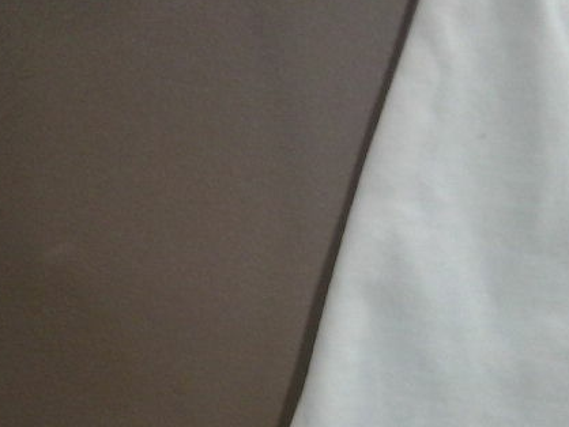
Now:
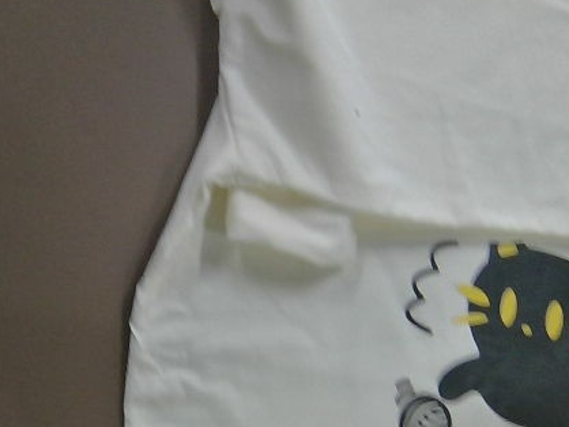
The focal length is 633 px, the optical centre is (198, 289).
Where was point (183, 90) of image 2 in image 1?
out of view
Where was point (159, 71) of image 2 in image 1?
out of view
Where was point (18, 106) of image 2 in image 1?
out of view
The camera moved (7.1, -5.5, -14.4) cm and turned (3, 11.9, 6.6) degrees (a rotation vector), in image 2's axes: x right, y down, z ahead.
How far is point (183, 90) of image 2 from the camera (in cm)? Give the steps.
Same point in image 1: out of view, so can't triangulate
Depth by eye: about 31.9 cm
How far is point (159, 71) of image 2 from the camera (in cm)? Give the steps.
Same point in image 1: out of view, so can't triangulate
Depth by eye: about 31.7 cm
